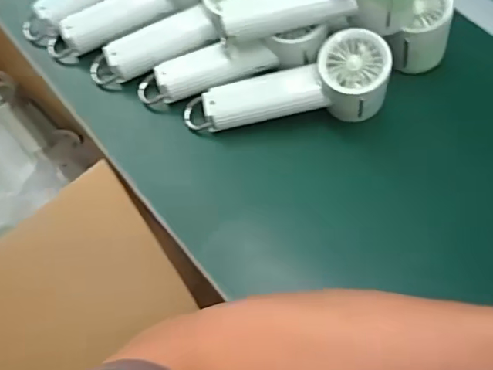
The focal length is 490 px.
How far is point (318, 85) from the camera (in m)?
0.435
